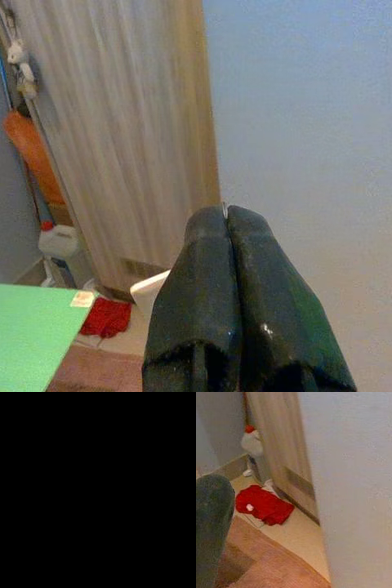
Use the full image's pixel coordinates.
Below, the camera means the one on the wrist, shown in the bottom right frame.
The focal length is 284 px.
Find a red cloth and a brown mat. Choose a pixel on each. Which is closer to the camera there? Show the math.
Red cloth: at (264, 505), depth ≈ 111.7 cm
Brown mat: at (276, 579), depth ≈ 90.3 cm
Depths: 90.3 < 111.7
Closer: brown mat
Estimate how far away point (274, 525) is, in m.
1.088
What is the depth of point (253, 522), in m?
1.113
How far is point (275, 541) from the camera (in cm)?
102.1
